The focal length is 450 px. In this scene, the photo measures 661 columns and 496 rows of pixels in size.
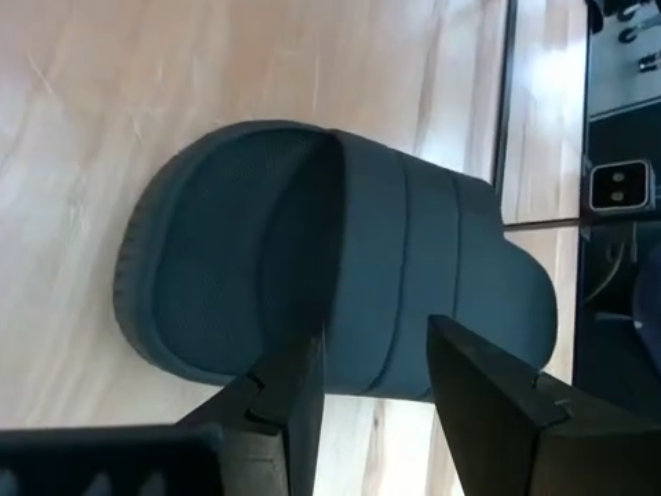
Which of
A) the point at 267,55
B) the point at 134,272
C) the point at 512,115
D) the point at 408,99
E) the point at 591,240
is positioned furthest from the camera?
the point at 591,240

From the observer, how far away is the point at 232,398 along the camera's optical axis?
66 millimetres

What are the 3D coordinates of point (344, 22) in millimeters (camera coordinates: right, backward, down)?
(7, -218, -111)

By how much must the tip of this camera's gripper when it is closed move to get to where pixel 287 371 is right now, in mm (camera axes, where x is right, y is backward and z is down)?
(-19, 34, 1)

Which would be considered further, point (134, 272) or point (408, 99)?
point (408, 99)

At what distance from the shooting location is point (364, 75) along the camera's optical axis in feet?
0.734

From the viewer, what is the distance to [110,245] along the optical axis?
5.40 inches

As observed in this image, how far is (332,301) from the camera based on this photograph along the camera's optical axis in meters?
0.133

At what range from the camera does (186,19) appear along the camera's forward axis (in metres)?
0.162

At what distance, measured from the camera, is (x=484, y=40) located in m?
0.307

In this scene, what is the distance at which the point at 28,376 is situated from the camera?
0.120m

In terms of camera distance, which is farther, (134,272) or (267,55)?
(267,55)

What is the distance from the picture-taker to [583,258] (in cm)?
39.1

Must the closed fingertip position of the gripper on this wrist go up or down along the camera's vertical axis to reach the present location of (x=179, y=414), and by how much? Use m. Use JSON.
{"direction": "down", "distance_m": 0.035}

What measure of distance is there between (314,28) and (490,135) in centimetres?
15.3

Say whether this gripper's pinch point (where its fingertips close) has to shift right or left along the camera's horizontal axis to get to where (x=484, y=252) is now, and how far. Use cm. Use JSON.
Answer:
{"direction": "right", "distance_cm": 4.5}

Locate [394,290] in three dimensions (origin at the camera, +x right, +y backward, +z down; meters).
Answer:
(0.020, -0.142, 0.013)

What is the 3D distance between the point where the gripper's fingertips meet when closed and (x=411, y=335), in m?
0.039

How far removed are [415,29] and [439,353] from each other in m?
0.220

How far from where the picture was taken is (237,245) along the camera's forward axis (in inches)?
5.72

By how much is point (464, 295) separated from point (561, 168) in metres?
0.279

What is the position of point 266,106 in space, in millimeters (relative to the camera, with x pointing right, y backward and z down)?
(-26, -182, -57)

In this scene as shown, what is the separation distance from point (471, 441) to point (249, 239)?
94 mm

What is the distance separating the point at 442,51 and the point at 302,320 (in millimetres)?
210

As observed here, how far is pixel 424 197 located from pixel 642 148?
95.52 inches

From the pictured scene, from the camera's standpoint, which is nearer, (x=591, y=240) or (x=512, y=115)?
(x=512, y=115)

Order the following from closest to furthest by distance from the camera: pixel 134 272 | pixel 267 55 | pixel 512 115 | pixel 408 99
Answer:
1. pixel 134 272
2. pixel 267 55
3. pixel 408 99
4. pixel 512 115
